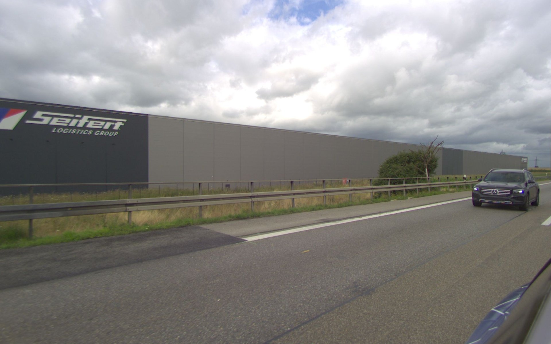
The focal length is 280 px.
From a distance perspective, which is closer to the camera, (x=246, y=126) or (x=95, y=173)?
(x=95, y=173)

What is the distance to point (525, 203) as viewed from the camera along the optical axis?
11.3m

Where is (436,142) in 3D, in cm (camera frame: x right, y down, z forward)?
(1542, -242, 2675)

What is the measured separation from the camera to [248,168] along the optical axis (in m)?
72.9

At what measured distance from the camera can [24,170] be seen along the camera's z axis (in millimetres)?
46025

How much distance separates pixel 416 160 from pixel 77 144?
175 feet

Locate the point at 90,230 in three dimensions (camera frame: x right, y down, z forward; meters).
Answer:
(-12.13, 3.97, 19.05)

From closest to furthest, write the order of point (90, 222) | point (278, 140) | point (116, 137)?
1. point (90, 222)
2. point (116, 137)
3. point (278, 140)

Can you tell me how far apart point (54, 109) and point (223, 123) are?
1268 inches

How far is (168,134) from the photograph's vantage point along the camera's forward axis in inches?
2367

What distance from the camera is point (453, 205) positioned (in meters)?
12.5

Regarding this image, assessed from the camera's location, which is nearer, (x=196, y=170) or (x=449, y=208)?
(x=449, y=208)

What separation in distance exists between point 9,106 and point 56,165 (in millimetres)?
10630

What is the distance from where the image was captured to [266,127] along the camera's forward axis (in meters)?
76.3

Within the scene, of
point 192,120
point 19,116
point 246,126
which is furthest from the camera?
point 246,126

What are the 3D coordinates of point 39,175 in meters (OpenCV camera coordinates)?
(-38.44, 1.08, 47.19)

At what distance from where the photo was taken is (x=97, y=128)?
2056 inches

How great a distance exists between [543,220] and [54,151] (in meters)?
60.3

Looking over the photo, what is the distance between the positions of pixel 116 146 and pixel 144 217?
1461 inches

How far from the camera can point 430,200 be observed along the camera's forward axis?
14.5m

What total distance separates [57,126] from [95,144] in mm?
6170

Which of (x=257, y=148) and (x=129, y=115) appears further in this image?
(x=257, y=148)

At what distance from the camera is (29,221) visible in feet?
20.4
